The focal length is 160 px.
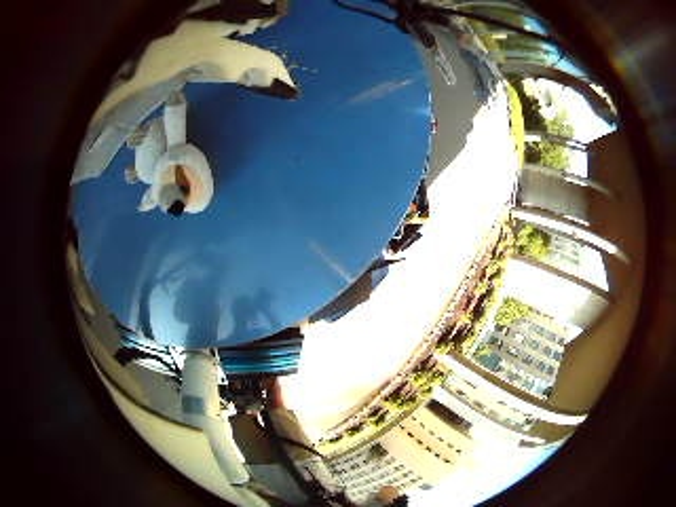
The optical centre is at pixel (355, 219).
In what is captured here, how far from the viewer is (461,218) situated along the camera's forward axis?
268.7cm

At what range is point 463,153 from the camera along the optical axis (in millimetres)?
2217

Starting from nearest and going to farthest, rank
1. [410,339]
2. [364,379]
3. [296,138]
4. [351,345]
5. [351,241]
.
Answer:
1. [296,138]
2. [351,241]
3. [351,345]
4. [364,379]
5. [410,339]

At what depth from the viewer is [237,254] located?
209mm

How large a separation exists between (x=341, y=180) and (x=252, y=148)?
15.3 centimetres

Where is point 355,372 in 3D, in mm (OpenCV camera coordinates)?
(30, 2166, 1965)

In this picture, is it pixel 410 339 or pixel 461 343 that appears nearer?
pixel 410 339

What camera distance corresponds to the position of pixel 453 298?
3.673 m

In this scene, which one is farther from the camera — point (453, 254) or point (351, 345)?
point (453, 254)

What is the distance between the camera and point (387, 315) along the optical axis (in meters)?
1.974

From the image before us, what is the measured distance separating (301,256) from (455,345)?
645.7 centimetres

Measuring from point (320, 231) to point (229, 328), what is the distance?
261 mm

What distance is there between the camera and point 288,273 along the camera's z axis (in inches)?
10.48

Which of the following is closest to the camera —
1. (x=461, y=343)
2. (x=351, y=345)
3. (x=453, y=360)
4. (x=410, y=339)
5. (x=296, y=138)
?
(x=296, y=138)

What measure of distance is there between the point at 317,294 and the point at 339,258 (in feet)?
0.289

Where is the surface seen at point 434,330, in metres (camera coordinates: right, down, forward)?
(2.103, 2.537, 3.482)

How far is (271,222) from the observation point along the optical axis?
0.749ft

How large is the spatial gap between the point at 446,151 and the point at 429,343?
4709 millimetres

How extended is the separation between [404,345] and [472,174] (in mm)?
3741

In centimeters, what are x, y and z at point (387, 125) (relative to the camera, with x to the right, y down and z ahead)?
(7.2, -23.1, 29.3)

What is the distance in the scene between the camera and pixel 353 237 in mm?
326

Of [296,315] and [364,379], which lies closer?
[296,315]

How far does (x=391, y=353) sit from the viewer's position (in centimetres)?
251.4
